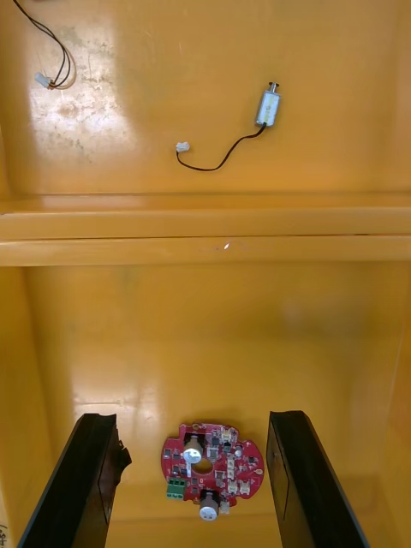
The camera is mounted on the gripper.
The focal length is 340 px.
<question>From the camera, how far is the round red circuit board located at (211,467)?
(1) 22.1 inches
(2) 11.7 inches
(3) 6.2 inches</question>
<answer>(2)</answer>
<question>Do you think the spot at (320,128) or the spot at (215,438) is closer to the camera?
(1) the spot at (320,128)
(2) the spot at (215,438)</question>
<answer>(1)</answer>
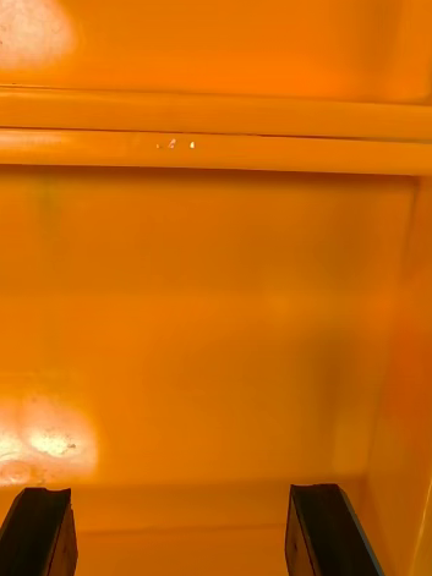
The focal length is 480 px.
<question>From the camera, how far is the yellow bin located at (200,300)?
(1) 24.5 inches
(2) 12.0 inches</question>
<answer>(2)</answer>
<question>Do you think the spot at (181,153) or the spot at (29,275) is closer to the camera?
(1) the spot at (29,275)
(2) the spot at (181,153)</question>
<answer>(2)</answer>
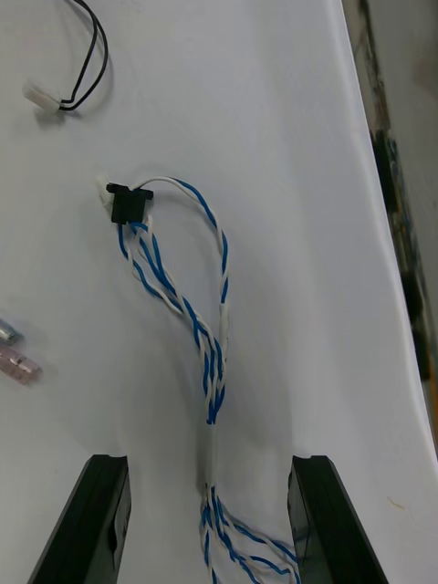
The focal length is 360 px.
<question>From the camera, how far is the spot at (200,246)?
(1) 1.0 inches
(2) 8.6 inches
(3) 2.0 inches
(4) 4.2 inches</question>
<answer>(4)</answer>
